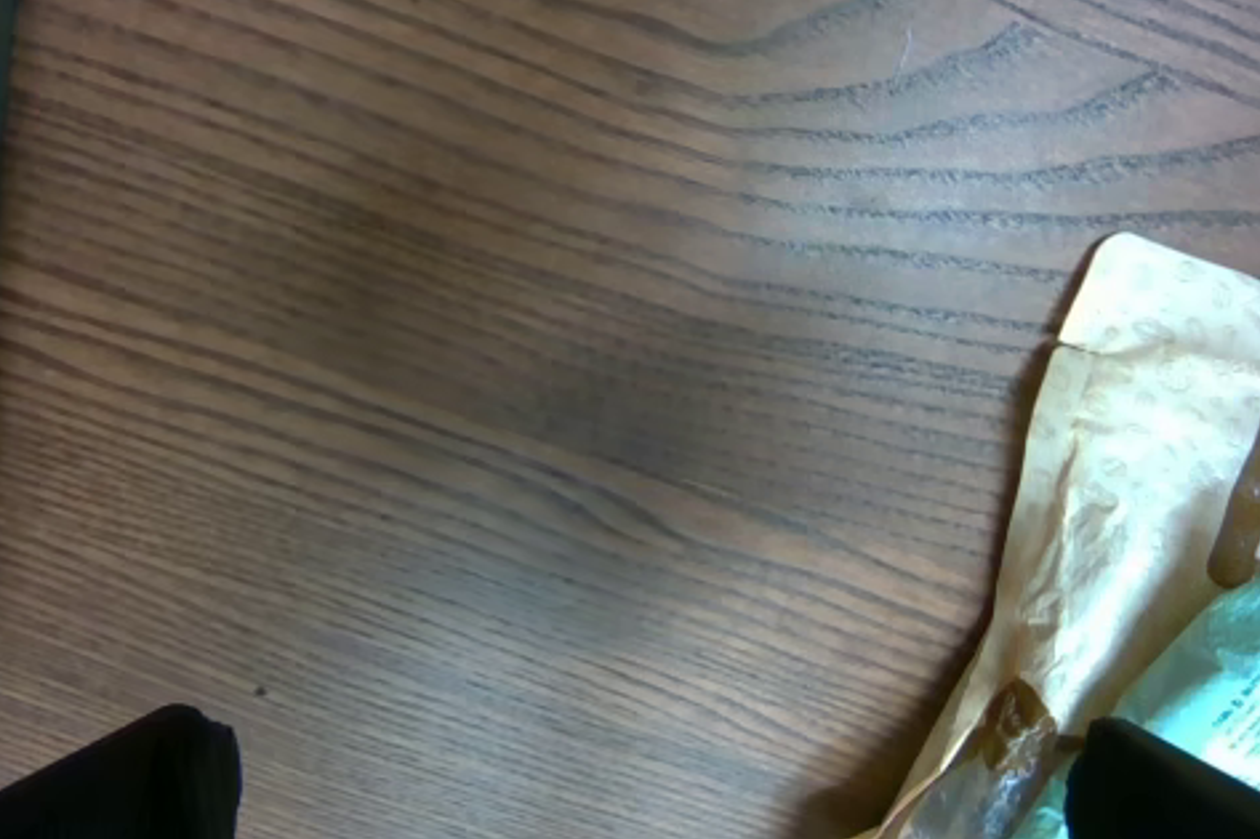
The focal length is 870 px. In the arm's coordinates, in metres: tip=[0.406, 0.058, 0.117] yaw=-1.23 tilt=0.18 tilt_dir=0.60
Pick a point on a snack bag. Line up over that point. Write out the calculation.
Snack bag: at (1250, 435)
Going straight down, the gripper lands at: (659, 451)
Error right in the picture ≈ 0.130 m
Error up in the picture ≈ 0.011 m
Picture right, in the arm's axes = (cos(yaw), sin(yaw)) = (cos(-1.23), sin(-1.23)) = (0.334, -0.942)
Picture up, in the arm's axes = (-sin(yaw), cos(yaw)) = (0.942, 0.334)
Move = error right × picture right + error up × picture up = 0.130 × (0.334, -0.942) + 0.011 × (0.942, 0.334) = (0.054, -0.119) m
New position = tip + move = (0.406, 0.058) + (0.054, -0.119) = (0.460, -0.061) m
Distance to move = √(0.054² + (-0.119)²) = 0.131 m
Lined up already (within 0.02 m)? 0.131 ≥ 0.02, so no
